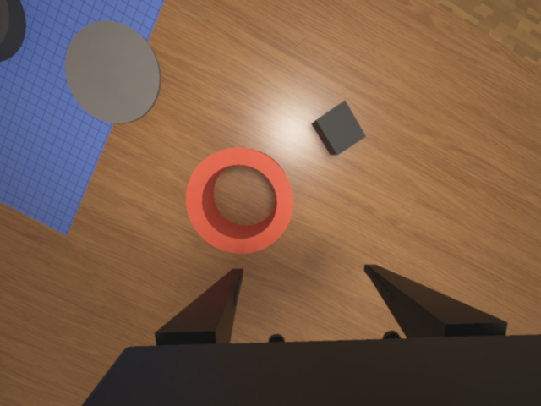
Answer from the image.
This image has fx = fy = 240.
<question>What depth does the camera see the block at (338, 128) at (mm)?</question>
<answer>Its depth is about 242 mm.</answer>
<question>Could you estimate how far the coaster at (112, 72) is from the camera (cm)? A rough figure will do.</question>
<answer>Roughly 26 cm from the viewpoint.</answer>
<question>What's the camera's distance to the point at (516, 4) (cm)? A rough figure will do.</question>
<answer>Estimated at 87 cm.</answer>
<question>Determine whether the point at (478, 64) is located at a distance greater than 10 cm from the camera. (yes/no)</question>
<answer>Yes</answer>
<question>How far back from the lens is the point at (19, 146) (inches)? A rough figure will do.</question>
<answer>I'd say 11 in.</answer>
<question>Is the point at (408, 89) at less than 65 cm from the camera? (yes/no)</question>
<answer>Yes</answer>
